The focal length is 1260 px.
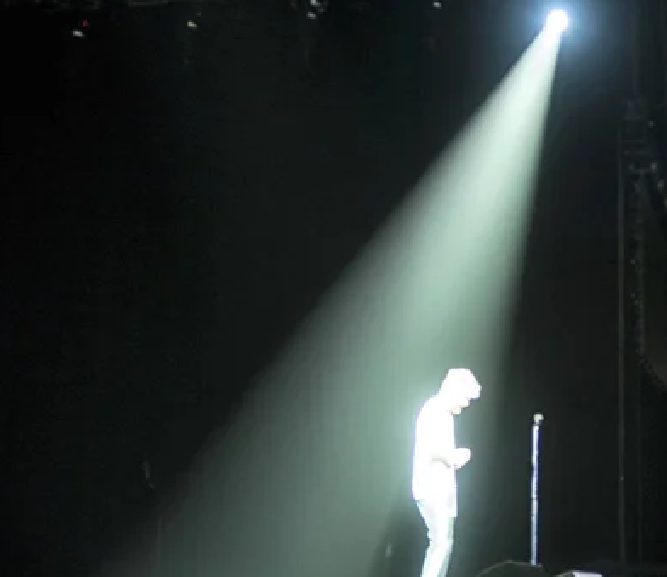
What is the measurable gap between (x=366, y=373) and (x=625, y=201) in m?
2.29

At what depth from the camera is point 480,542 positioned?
339 inches

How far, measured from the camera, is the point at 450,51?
932cm

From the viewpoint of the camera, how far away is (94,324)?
9156 millimetres

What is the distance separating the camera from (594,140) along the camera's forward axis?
9.51m

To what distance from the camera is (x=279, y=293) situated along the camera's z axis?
30.9 feet

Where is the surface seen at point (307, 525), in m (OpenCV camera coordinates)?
(-0.19, 1.71, 9.12)

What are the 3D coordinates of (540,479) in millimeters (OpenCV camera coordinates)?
(1433, 1321, 8705)

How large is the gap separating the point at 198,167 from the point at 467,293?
220cm

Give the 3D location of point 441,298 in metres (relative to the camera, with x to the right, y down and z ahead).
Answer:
(0.81, 0.08, 9.47)

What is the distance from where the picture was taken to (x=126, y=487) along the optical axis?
9.15 metres

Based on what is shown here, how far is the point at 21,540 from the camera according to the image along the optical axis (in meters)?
8.81

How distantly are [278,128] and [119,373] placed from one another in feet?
7.12

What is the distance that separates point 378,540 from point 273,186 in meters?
2.73

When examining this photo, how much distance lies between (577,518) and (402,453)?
1347 millimetres

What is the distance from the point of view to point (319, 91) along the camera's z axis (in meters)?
9.50

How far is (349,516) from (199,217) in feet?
8.08

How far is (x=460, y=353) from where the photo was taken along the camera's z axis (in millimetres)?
9193
